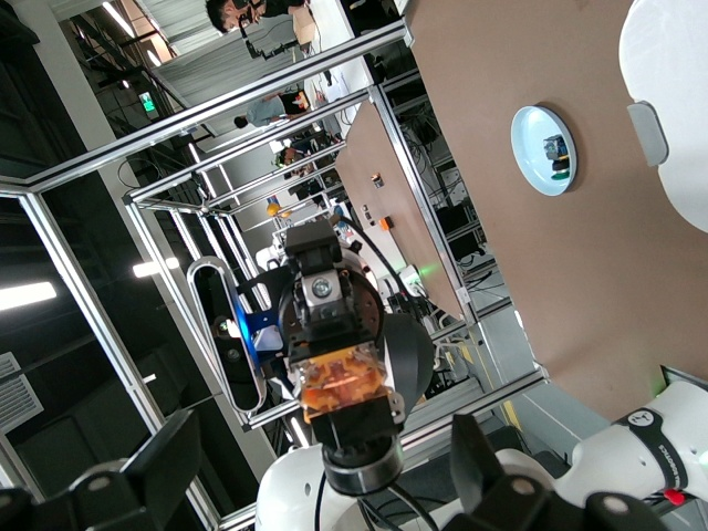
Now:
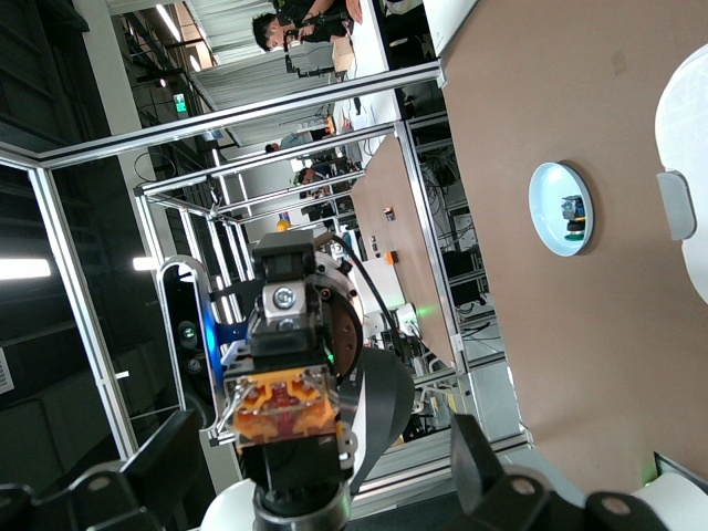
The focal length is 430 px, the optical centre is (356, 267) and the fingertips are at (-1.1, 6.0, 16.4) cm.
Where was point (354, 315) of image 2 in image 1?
[373, 290]
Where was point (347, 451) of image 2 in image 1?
[395, 409]
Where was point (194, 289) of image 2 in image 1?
[223, 286]
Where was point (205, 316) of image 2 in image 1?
[236, 309]
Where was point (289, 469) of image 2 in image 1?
[352, 429]
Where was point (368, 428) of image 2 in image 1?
[397, 388]
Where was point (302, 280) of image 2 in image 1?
[333, 269]
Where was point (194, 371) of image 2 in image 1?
[234, 359]
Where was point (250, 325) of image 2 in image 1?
[281, 312]
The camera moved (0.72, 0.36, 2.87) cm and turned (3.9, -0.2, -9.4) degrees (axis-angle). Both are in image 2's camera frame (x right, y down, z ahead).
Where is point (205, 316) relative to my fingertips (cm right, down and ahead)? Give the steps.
In image 1: (236, 309)
Lens distortion: small
Corrected for the turn = (236, 309) rotated by (-3.9, 0.2, 9.4) degrees = (229, 318)
Shift in x = 229 - 205 = 24 px
Pixels from centre = 229 - 356 = -127 px
Depth = (focal length * move right - pixels from centre * move ahead) / shift = (430 * 0.72 - (-127) * 2.87) / 24 = (309.6 - (-364.49)) / 24 = 674.09 / 24 = 28.1 cm
Right of the camera ≈ -10.0 cm
Down from the camera ≈ 3.3 cm
Offset = (right, down, depth) - fingertips = (-10.0, 3.3, 28.1) - (-1.1, 6.0, 16.4) = (-8.9, -2.7, 11.7) cm
Between the fingers? no
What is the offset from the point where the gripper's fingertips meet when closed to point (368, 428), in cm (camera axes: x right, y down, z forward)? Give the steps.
In image 1: (397, 388)
Lens distortion: small
Corrected for the turn = (397, 388) rotated by (-3.9, 0.2, 9.4) degrees = (376, 426)
Shift in x = 376 - 368 = 8 px, too small to triangulate
Depth ≈ 38.9 cm
Right of the camera = (x - centre x) * depth / focal length = (368 - 356) * 38.9 / 430 = 1.1 cm
Down from the camera = (y - centre y) * depth / focal length = (428 - 267) * 38.9 / 430 = 14.6 cm
Offset = (right, down, depth) - fingertips = (1.1, 14.6, 38.9) - (-1.1, 6.0, 16.4) = (2.2, 8.6, 22.5) cm
Between the fingers? no
